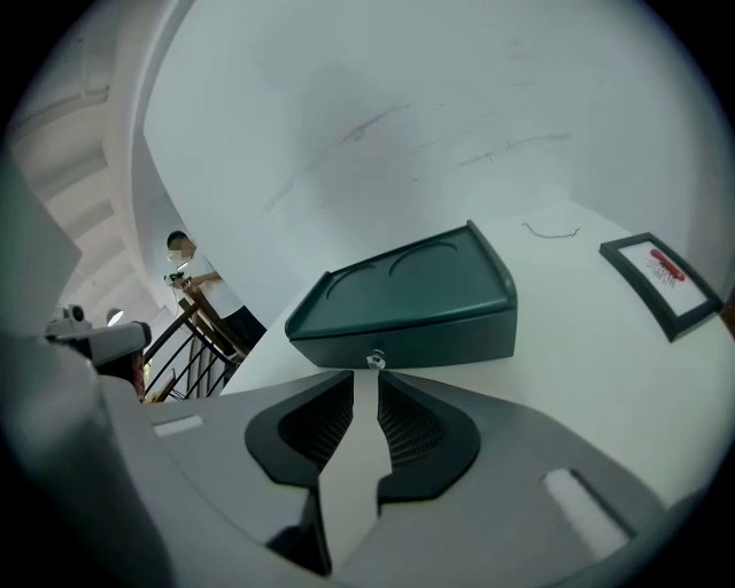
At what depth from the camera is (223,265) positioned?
0.731 metres

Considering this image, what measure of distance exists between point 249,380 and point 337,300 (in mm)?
284

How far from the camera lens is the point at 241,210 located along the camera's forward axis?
0.493 m

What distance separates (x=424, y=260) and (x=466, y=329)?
100 mm

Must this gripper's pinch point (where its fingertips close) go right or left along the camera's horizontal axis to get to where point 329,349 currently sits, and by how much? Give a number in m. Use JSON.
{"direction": "left", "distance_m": 0.039}

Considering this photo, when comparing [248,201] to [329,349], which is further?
[248,201]

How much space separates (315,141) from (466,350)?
480mm

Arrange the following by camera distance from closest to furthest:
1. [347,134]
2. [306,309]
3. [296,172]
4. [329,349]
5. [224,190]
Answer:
[329,349] < [306,309] < [347,134] < [296,172] < [224,190]

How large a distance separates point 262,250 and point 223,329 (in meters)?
1.706

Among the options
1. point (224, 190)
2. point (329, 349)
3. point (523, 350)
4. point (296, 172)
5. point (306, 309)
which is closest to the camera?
point (523, 350)

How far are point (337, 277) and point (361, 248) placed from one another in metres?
0.198

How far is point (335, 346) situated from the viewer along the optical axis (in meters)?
0.185

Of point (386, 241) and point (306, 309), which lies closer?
point (306, 309)

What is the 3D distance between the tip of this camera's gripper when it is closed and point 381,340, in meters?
0.054

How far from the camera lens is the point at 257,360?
35.0 cm

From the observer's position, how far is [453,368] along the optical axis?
5.96 inches

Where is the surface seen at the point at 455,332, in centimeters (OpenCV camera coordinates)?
(6.8, 3.3, 12.5)

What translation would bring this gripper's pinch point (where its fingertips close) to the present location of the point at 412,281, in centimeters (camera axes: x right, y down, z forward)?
(5.3, -6.2, 6.8)

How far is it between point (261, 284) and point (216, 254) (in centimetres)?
31.8

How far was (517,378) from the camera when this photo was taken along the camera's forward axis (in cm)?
11.0

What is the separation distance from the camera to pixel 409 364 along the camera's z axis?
170mm

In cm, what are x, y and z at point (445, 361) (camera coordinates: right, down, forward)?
(7.4, 6.8, 15.2)

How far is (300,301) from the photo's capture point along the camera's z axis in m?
0.498

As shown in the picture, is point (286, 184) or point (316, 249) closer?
point (286, 184)

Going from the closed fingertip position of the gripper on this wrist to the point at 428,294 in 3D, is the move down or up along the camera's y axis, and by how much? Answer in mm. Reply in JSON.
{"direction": "up", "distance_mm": 49}

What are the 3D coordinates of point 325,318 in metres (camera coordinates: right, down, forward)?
(-0.051, 0.034, 0.202)

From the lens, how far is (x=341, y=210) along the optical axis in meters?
0.408
